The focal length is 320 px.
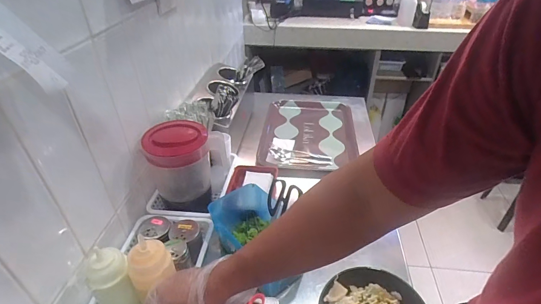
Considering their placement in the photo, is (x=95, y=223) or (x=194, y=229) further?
(x=194, y=229)

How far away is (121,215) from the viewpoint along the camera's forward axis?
68.7 cm

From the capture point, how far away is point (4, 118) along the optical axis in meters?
0.400

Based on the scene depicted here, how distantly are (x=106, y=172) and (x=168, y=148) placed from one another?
12.1cm

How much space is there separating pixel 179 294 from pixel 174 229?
0.256 metres

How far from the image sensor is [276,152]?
95.2 centimetres

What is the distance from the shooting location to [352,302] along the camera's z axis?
1.806 ft

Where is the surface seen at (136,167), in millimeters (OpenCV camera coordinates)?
(-288, 33, 700)

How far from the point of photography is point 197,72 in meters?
1.487

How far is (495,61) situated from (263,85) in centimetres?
185.7

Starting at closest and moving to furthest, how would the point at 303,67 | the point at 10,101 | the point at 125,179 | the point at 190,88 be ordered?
the point at 10,101, the point at 125,179, the point at 190,88, the point at 303,67

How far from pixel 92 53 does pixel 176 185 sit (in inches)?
11.65

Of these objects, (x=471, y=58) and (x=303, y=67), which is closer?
(x=471, y=58)

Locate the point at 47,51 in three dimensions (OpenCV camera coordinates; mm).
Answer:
(-270, -122, 400)

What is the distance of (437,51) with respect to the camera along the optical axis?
1.690 m

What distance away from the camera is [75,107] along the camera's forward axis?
19.98 inches

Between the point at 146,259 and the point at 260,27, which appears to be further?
the point at 260,27

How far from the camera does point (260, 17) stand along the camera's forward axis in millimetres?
1714

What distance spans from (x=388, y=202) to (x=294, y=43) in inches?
59.64

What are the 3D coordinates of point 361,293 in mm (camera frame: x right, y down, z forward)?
(165, 256, 565)

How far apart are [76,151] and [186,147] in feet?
0.650

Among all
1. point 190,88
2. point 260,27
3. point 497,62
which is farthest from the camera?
point 260,27

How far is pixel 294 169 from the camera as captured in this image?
0.924 metres
